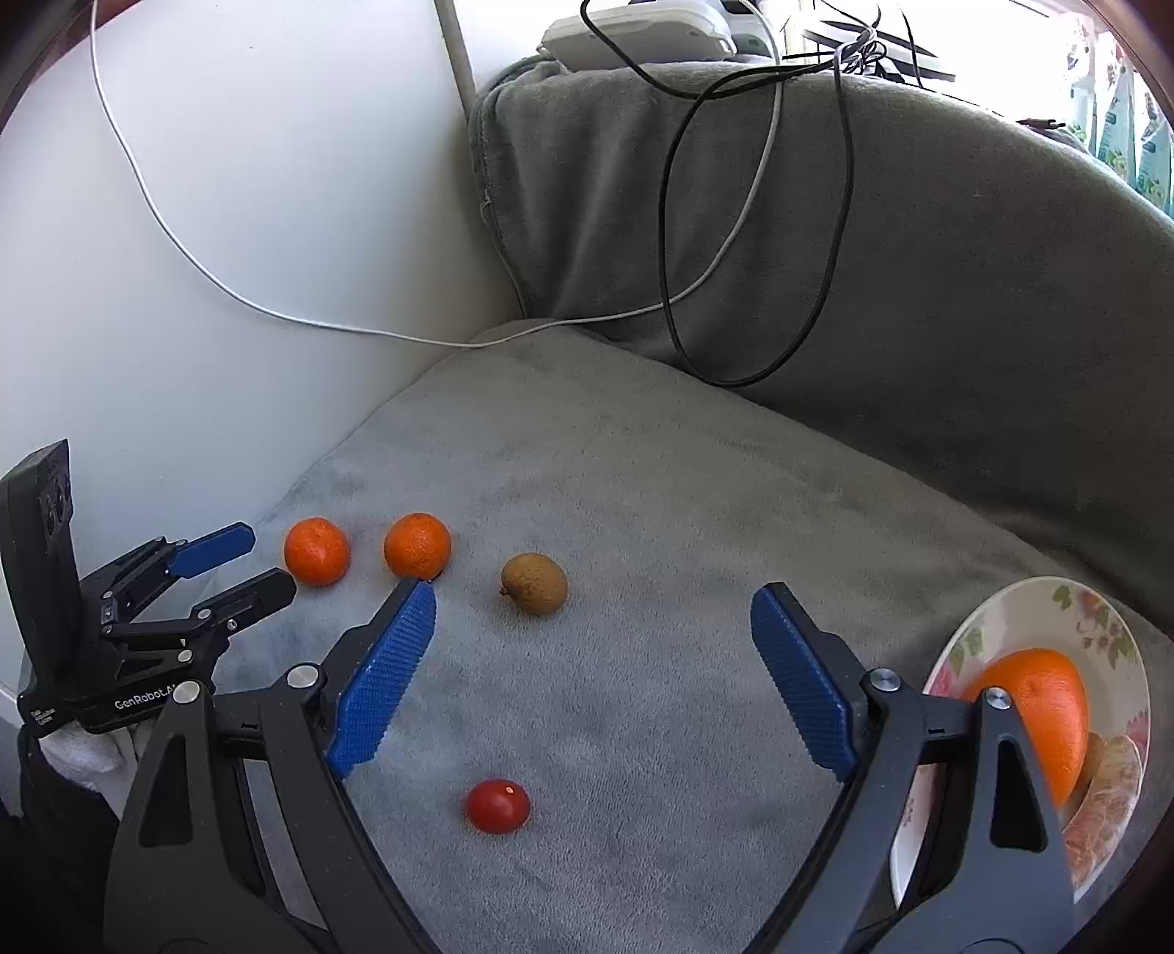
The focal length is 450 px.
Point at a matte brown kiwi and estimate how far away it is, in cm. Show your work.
Pixel: (534, 584)
Edge pixels: (509, 559), (561, 607)
Apparent span = √((561 - 509)² + (607 - 559)²) = 71 px
Physical span ≈ 3.1 cm
Depth = focal length · physical span / apparent span = 450 · 3.1 / 71 = 19.6 cm
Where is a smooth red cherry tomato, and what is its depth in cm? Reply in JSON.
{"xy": [497, 806], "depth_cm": 13.1}
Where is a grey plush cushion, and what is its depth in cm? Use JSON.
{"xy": [661, 551], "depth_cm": 21.1}
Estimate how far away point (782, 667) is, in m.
0.09
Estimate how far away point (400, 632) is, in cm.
8.9
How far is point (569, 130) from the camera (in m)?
0.22
